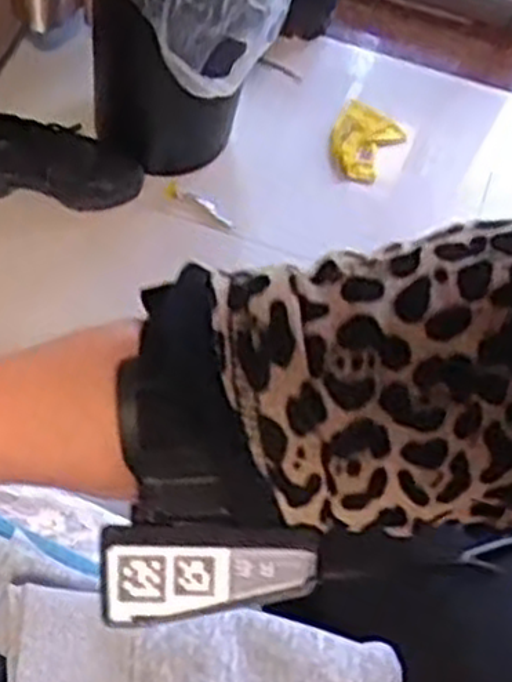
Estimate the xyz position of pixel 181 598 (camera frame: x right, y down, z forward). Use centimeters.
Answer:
(-2.3, 8.0, 28.9)

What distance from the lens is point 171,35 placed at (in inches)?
43.50

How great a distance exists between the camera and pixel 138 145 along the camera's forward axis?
1.301 metres

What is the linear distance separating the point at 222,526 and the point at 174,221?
1.000 meters

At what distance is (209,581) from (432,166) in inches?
53.26

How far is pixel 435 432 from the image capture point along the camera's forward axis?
27.5 cm

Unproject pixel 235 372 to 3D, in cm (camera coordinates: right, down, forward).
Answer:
(-0.6, 0.9, 27.6)

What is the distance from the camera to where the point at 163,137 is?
1301 mm

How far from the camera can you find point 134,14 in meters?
1.138

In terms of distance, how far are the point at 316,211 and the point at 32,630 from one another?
95.7cm

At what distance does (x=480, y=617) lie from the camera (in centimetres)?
45.7

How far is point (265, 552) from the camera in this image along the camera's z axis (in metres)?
0.292

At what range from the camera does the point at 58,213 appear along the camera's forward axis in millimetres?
1241

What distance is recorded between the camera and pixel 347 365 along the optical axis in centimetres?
27.2

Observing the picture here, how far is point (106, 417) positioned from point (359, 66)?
1.322 m

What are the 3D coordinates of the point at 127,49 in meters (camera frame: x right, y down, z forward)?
(-0.158, -0.347, 1.186)

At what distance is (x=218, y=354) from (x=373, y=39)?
143.0 centimetres
